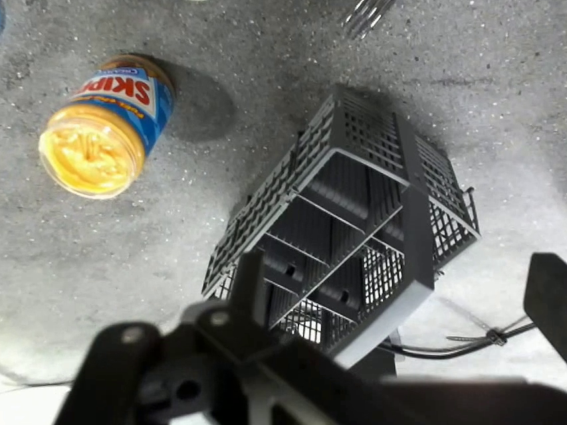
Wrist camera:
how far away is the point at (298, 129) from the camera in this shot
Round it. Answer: 0.48 m.
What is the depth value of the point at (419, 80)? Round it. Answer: Close to 0.44 m.
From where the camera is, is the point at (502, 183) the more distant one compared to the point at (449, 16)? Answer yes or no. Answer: Yes.
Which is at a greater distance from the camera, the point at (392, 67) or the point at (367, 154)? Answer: The point at (392, 67) is farther.
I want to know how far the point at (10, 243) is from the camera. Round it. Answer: Somewhere near 0.63 m.
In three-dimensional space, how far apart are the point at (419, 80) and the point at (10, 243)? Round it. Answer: ~0.53 m
